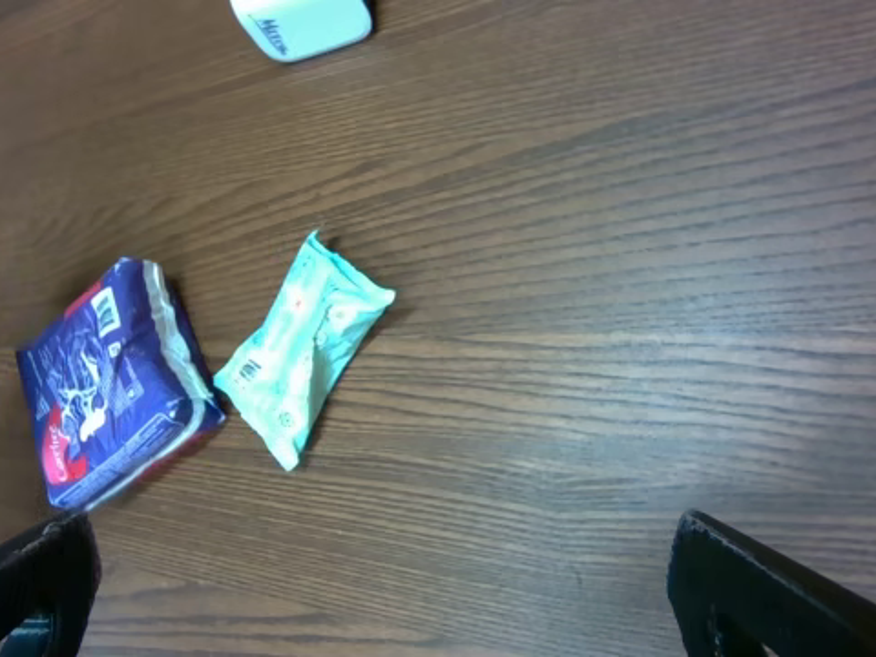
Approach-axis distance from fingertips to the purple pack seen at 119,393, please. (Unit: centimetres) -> approximately 25.1 centimetres
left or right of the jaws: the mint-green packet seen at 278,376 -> left
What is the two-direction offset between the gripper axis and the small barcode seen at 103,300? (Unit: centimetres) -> 18.7 centimetres left, 7.8 centimetres down
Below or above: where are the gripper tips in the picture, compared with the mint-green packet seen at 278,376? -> below
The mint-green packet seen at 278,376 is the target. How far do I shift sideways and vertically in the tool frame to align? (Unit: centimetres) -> 6.4 centimetres left, 10.8 centimetres down
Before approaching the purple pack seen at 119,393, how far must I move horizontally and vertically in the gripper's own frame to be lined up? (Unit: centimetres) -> 16.7 centimetres left, 12.4 centimetres down
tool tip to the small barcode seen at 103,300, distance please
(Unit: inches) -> approximately 14.1 inches
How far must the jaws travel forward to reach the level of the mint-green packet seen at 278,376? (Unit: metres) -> approximately 0.245 metres
